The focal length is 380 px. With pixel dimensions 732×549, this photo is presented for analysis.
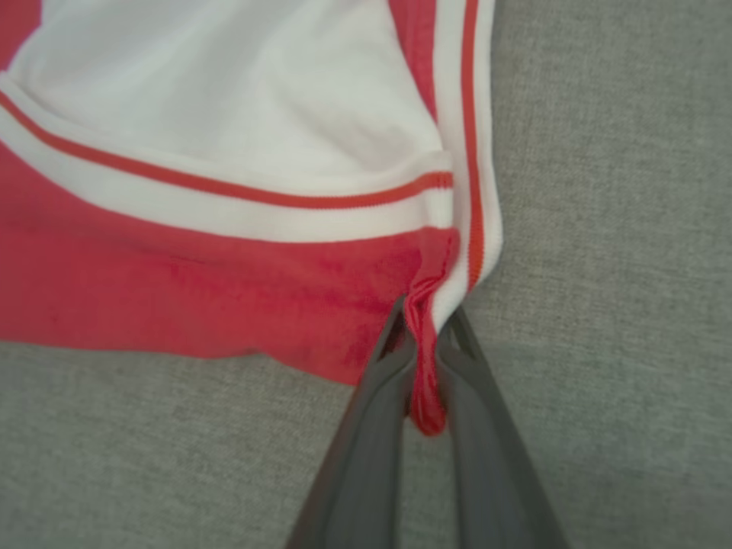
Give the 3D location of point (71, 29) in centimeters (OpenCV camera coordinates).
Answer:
(-10.6, -8.9, 14.2)

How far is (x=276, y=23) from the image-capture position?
11.9 centimetres

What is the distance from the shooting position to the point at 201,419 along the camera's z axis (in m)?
0.107

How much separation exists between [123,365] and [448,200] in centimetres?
10.3

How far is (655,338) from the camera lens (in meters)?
0.082

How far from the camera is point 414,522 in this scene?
90 mm

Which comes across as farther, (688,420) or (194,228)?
(194,228)

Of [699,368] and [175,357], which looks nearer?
[699,368]

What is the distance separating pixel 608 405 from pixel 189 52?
15.7 cm

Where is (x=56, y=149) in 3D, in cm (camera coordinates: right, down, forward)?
(-10.0, -4.1, 13.0)

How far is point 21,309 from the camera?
124 millimetres

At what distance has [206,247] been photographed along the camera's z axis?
111mm

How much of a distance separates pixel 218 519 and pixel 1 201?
0.122m

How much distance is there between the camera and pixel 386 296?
9.7 centimetres

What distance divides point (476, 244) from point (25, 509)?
15.5cm

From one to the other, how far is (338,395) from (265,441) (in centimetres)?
2.3

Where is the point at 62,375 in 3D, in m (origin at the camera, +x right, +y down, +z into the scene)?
(-0.090, 0.030, 0.120)

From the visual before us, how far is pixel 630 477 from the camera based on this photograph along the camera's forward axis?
0.079m

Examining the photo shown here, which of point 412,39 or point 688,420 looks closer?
point 688,420

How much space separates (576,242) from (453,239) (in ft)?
0.104

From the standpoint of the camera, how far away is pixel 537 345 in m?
0.088
